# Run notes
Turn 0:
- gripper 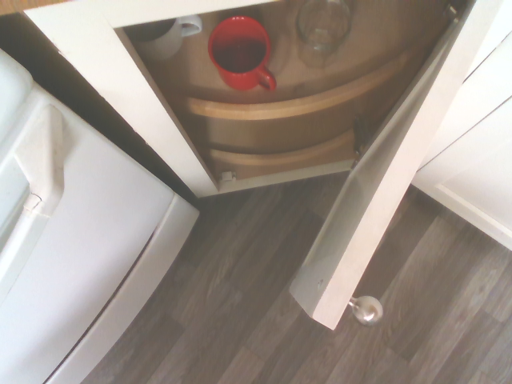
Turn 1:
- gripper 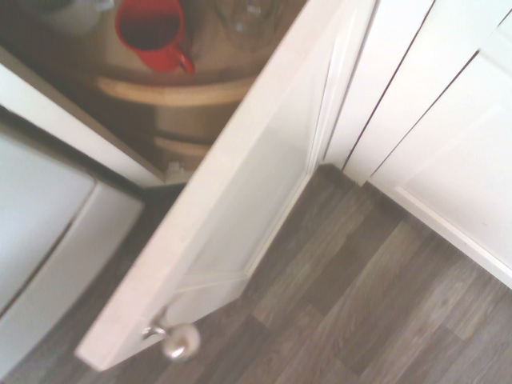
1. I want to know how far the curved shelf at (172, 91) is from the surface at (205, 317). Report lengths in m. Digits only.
0.579
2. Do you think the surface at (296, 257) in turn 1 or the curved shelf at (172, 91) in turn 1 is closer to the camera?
curved shelf at (172, 91) in turn 1
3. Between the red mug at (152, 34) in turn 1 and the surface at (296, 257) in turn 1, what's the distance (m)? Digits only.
0.582
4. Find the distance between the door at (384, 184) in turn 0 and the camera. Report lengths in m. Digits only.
0.364
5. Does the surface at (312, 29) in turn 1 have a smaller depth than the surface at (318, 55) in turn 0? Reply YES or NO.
YES
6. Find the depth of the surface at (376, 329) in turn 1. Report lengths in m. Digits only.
1.033
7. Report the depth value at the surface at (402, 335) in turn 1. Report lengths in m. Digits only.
1.028
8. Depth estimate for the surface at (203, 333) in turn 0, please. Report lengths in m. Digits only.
1.138
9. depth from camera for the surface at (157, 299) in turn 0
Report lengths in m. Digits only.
1.153
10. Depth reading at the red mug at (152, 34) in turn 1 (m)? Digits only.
0.686
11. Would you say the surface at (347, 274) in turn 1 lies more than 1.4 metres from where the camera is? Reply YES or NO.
NO
